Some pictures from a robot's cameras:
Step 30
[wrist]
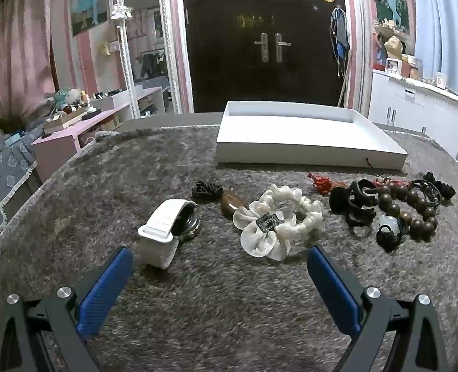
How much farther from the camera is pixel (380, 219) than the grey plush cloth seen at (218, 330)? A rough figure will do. roughly 3 inches
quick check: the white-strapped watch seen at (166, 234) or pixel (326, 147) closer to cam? the white-strapped watch seen at (166, 234)
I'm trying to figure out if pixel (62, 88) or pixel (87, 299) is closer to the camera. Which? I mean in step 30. pixel (87, 299)
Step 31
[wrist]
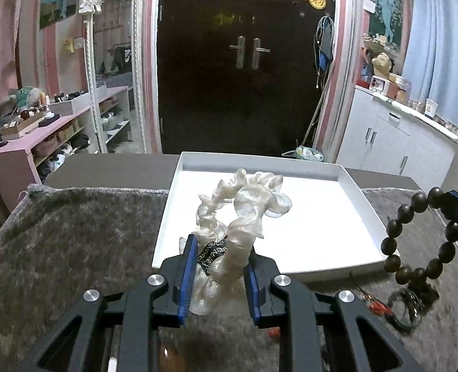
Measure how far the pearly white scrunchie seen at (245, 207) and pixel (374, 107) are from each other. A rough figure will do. roughly 61 inches
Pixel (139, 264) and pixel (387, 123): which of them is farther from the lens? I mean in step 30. pixel (387, 123)
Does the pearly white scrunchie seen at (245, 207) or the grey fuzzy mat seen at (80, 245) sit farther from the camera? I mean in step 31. the grey fuzzy mat
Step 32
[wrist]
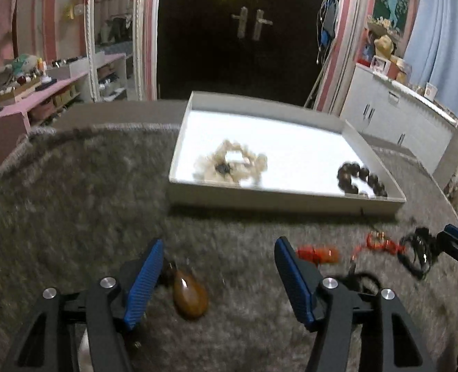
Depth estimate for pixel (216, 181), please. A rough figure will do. roughly 9 inches
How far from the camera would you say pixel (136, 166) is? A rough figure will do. roughly 10 inches
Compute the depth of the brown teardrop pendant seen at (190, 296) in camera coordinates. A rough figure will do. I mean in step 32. roughly 6 inches
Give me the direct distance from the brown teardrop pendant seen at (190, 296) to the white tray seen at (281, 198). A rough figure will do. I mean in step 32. roughly 5 inches
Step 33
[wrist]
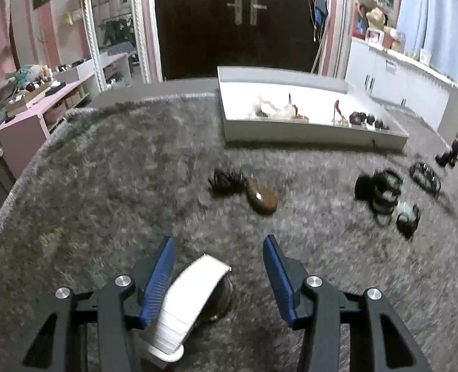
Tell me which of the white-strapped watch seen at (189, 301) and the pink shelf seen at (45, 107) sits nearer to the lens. the white-strapped watch
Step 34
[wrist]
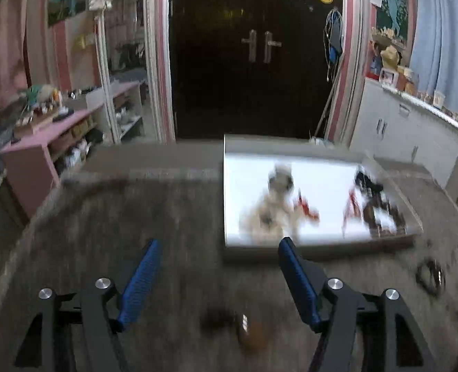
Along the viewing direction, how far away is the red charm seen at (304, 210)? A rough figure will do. roughly 11 inches
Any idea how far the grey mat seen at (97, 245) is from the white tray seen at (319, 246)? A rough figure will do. roughly 11 inches
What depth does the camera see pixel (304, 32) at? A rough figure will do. roughly 53 inches
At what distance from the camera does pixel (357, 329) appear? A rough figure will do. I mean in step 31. roughly 2 inches
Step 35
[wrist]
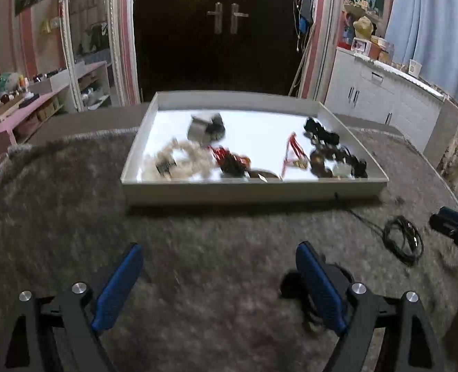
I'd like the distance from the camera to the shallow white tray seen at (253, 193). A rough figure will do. roughly 8 inches
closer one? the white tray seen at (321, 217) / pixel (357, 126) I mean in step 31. the white tray seen at (321, 217)
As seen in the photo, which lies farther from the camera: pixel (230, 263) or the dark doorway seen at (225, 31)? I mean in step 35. the dark doorway seen at (225, 31)
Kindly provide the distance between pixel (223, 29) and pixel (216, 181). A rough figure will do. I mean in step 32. roughly 66 inches
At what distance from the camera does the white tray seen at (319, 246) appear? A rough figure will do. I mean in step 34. roughly 9 inches
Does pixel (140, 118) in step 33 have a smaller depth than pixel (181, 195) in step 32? no
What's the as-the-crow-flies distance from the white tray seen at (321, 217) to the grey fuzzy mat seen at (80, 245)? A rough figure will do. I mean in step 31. roughly 15 inches
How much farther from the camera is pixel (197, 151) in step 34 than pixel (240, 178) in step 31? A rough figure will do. 12 inches
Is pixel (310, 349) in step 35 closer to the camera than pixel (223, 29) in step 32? yes
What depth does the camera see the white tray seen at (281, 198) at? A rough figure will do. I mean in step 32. roughly 8 inches
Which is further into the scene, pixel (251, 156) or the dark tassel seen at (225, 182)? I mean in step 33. pixel (251, 156)
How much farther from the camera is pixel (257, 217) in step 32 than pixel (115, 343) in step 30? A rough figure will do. 5 inches
